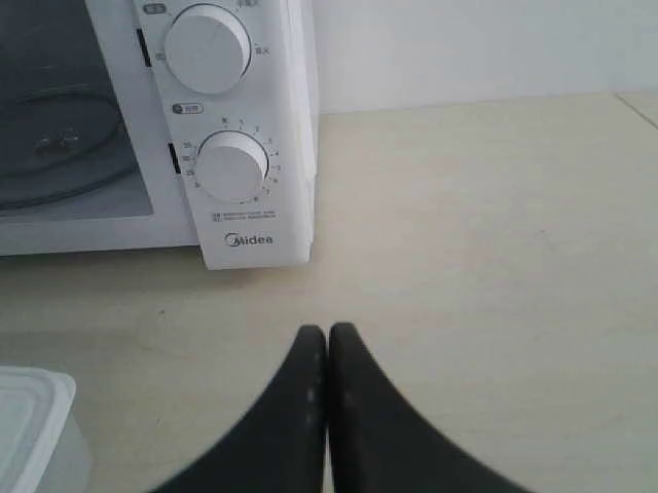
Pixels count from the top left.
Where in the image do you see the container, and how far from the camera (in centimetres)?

(31, 425), 24.5cm

